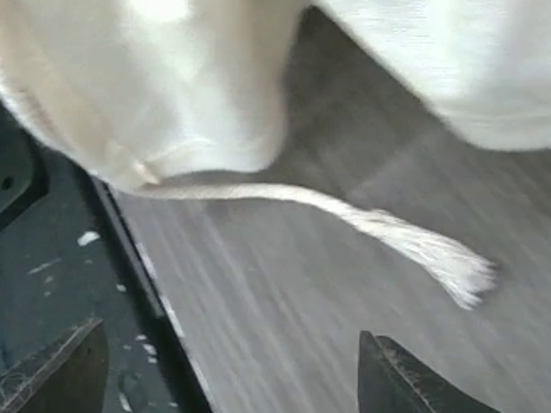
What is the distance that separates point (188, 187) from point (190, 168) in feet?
0.186

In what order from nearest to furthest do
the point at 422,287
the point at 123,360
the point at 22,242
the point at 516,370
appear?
the point at 516,370, the point at 422,287, the point at 123,360, the point at 22,242

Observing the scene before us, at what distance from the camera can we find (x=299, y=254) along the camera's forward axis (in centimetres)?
24.3

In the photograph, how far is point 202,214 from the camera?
0.267 metres

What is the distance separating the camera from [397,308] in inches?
8.70

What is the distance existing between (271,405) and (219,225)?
0.068m

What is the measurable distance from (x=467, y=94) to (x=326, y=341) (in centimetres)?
10.4

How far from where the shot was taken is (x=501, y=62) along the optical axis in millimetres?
140

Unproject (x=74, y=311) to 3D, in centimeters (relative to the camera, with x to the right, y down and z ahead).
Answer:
(-7.7, 4.1, 27.4)

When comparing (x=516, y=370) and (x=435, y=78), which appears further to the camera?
(x=516, y=370)

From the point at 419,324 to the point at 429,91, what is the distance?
0.088 metres

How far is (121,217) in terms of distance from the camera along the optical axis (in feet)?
0.953

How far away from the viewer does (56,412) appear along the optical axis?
10.9cm

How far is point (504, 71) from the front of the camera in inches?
5.59

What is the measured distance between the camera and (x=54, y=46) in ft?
0.568

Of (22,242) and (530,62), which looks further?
(22,242)

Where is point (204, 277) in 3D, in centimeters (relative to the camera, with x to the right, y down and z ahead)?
(-2.6, 2.6, 25.6)

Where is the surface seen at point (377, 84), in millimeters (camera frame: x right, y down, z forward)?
(34, -41, 252)

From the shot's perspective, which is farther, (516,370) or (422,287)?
(422,287)

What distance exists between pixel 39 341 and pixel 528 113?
202 mm

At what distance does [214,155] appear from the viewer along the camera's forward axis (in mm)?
209

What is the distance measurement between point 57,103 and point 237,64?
4.7 centimetres

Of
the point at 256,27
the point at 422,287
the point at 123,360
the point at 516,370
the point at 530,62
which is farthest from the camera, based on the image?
the point at 123,360
